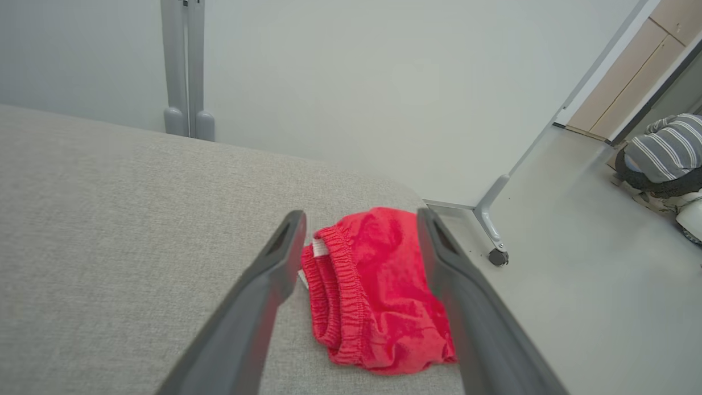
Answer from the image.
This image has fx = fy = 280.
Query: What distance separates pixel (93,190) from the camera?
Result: 25.1 centimeters
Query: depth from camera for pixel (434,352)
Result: 21.7 centimeters
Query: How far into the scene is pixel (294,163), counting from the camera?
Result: 39.8 centimeters
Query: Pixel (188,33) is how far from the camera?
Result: 53.6 centimeters
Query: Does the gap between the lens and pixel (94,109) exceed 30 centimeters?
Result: yes
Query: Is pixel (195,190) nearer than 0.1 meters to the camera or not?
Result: no
